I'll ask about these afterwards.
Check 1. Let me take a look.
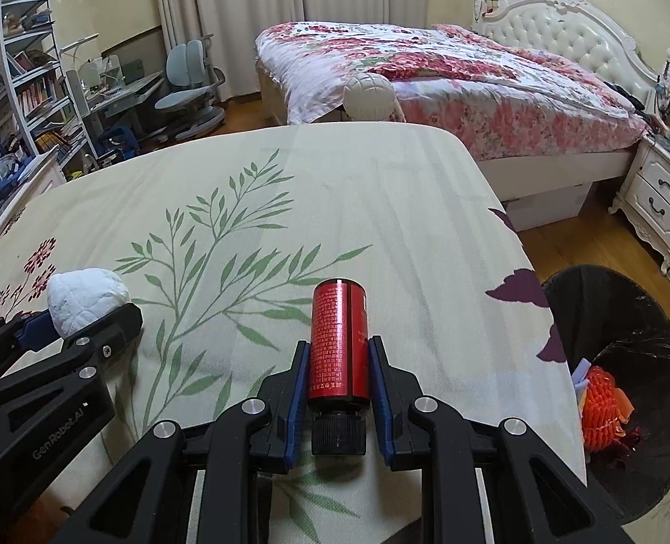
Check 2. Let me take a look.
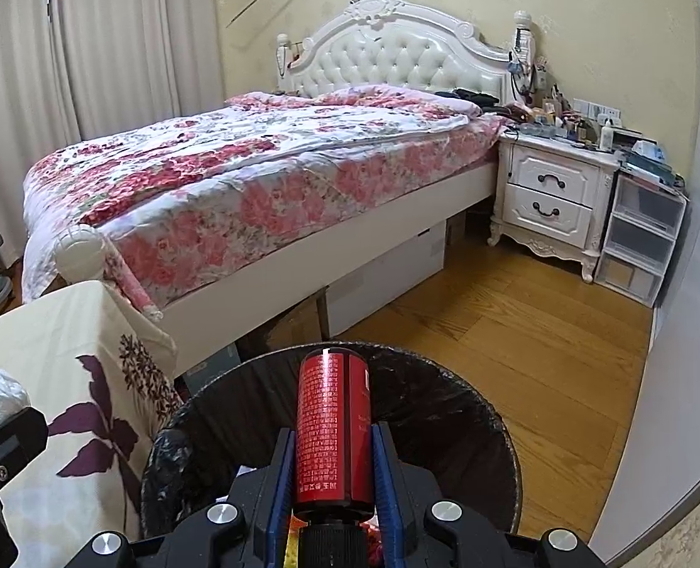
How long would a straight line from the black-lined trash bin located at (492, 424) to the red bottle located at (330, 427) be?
~20.6 centimetres

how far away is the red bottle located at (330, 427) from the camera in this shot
~10.4 centimetres

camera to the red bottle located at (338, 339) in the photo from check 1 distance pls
~10.8 centimetres

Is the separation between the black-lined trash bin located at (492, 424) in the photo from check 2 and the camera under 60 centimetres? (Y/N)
Y

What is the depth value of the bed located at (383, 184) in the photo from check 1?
~21.2 centimetres

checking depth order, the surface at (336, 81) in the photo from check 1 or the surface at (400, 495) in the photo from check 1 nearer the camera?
The surface at (400, 495) in the photo from check 1

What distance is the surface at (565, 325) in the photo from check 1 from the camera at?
~23.6 centimetres

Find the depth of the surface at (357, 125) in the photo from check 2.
~109.3 centimetres

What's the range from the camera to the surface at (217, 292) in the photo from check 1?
~15.3 centimetres

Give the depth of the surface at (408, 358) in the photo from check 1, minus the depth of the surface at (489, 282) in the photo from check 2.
-138.8 centimetres

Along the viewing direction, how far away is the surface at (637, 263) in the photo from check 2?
~133.0 centimetres

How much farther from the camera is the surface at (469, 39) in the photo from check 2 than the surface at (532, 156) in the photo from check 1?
102.1 centimetres

